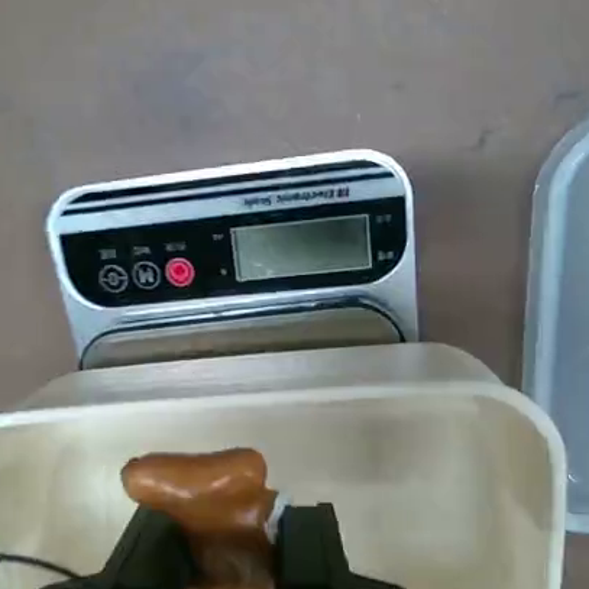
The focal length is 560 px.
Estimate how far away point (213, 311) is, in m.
0.235
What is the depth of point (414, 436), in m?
0.220
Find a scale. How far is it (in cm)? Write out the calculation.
Pixel: (239, 253)
Edges: (56, 273), (413, 243)
Span in pixels = √((413 - 56)² + (273 - 243)²) = 358 px
Actual span ≈ 14.7 cm
Distance = focal length · actual span / span in pixels = 560 · 14.7 / 358 = 23.0 cm
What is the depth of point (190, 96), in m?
0.221
